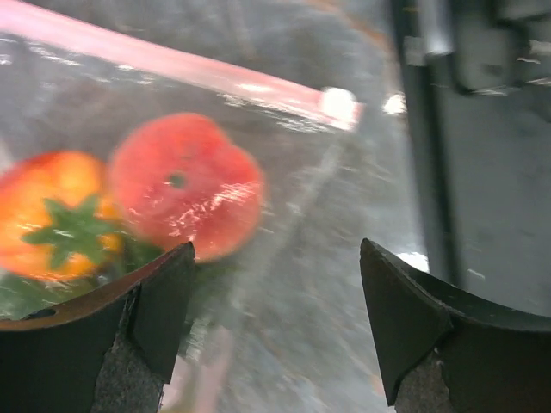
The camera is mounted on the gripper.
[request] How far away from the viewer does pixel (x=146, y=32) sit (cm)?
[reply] 21.7 centimeters
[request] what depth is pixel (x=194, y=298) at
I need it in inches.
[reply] 9.4 inches
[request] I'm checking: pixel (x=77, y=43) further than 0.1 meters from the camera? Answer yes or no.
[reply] yes
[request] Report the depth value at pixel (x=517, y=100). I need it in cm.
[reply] 18.3 centimeters
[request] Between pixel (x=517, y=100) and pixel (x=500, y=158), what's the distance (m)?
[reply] 0.032 meters
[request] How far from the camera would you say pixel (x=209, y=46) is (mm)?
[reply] 211 millimeters
